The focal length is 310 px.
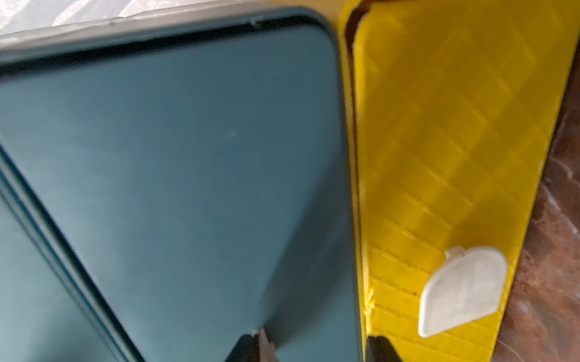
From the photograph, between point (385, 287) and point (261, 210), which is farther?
point (385, 287)

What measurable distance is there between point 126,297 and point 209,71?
5.9cm

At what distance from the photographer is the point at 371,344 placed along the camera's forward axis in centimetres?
8.9

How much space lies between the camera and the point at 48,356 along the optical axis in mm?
87

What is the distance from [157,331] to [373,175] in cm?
7.3

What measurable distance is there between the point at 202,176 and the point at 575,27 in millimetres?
110

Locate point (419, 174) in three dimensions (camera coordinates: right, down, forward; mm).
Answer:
(39, -2, 91)

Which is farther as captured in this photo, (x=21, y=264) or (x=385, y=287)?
(x=385, y=287)

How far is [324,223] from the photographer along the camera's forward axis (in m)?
0.089

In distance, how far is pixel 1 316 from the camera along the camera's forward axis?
0.079 metres

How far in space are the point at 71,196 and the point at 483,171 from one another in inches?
4.46

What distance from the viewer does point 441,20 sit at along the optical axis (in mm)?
73

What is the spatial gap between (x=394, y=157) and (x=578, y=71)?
0.066 meters

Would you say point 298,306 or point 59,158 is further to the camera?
point 298,306

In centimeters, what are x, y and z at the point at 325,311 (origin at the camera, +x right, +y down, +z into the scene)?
(1.2, 3.9, 10.2)

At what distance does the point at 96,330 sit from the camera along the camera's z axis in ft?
0.284

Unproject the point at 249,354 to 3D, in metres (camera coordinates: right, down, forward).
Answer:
(-0.011, 0.043, 0.086)

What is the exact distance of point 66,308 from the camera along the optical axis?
82 mm

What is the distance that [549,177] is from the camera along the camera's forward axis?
0.109 meters

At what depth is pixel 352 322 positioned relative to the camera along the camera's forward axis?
108mm

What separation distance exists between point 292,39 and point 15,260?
7.6 centimetres
